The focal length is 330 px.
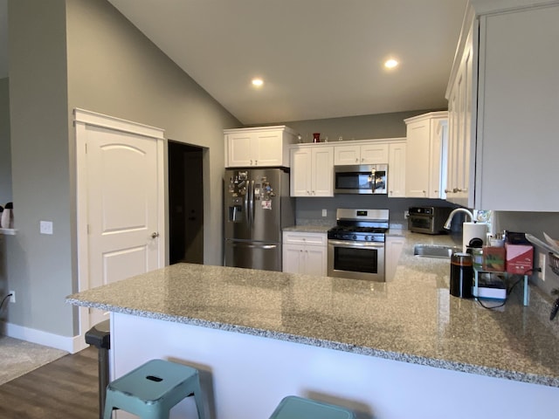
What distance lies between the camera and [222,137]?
4.89 m

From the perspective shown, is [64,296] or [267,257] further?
[267,257]

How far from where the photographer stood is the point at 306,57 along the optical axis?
3.59 meters

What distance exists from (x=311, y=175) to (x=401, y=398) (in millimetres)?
3770

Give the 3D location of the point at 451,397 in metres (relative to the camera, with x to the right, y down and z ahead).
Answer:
(0.58, 0.63, 1.12)

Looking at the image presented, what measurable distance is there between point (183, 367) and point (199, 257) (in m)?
4.39

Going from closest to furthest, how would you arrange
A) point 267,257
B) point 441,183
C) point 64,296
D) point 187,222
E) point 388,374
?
1. point 388,374
2. point 64,296
3. point 441,183
4. point 267,257
5. point 187,222

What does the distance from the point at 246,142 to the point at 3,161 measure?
348 cm

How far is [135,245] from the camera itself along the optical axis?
3.52 meters

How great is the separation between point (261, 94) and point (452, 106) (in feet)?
9.28

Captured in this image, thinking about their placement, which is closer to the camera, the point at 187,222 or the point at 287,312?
the point at 287,312

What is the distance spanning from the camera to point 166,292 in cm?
161

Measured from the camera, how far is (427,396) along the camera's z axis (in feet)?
3.77

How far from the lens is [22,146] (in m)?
3.08

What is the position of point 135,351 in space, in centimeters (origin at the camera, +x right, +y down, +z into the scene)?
(-70, 69, 162)

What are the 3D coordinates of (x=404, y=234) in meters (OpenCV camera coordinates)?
(1.56, 0.31, 4.16)

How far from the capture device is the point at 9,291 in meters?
3.27

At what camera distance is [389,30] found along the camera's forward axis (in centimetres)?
308

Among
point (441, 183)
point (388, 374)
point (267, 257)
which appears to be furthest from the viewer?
point (267, 257)

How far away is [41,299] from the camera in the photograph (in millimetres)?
3061

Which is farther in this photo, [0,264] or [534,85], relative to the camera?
[0,264]

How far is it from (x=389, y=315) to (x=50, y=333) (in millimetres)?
3115

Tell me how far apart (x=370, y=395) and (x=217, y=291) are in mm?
806
